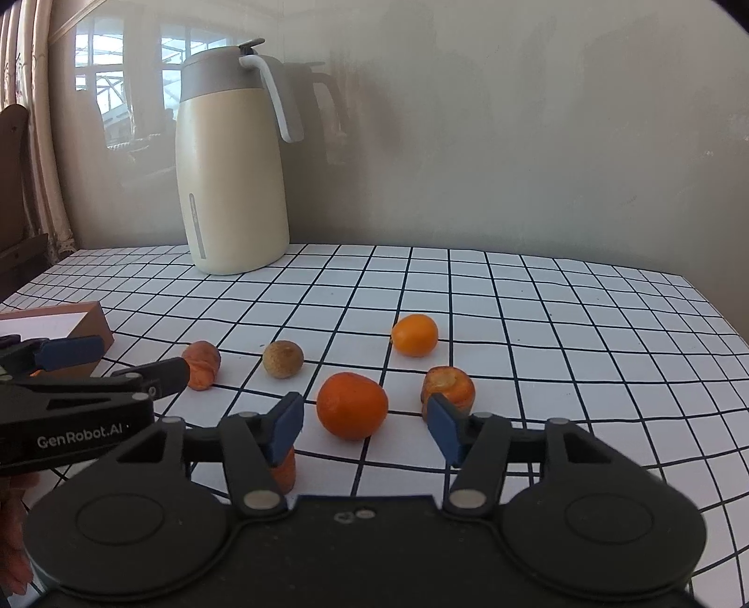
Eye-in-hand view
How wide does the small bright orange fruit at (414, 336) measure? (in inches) 1.3 inches.
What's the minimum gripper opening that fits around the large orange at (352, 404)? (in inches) 1.5 inches.
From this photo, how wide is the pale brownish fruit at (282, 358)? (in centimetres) 2.9 centimetres.
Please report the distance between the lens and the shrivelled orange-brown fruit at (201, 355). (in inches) 8.8 inches.
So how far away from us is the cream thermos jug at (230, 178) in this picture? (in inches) 13.2 inches.
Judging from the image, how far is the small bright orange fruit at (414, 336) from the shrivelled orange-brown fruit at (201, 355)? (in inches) 5.9 inches.
